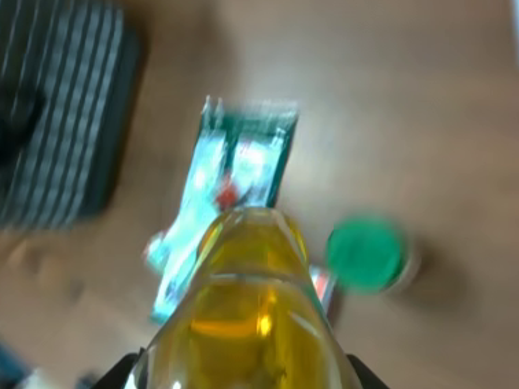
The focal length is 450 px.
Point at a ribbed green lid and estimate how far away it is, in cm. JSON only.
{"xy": [365, 254], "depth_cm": 37.8}
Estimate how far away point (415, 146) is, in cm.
44.9
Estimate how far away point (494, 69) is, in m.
0.42
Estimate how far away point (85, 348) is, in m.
0.68
